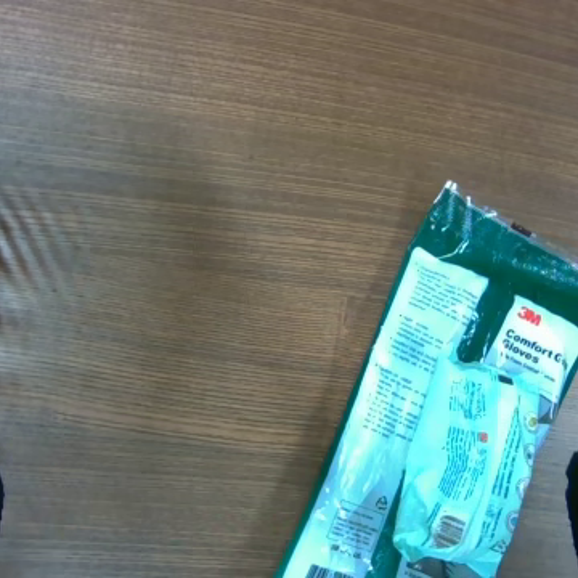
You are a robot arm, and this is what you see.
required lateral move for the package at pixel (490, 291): right
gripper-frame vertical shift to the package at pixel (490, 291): down 2.8 inches
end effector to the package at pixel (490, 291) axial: 8.7 inches
